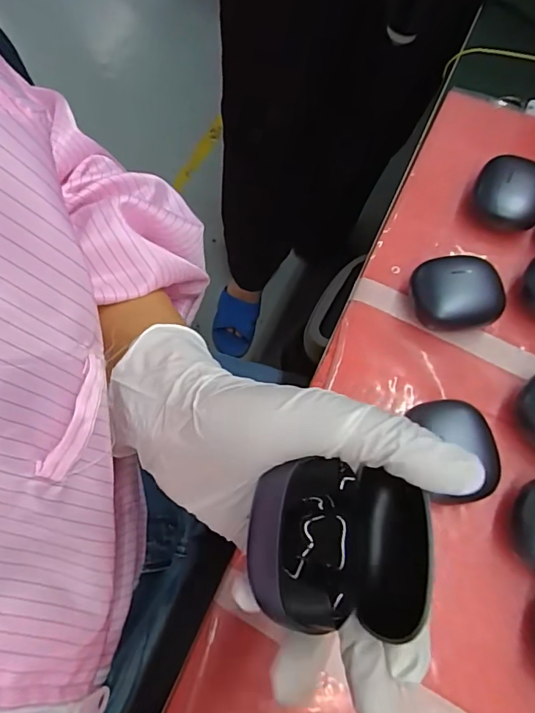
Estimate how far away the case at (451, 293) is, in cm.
30.6
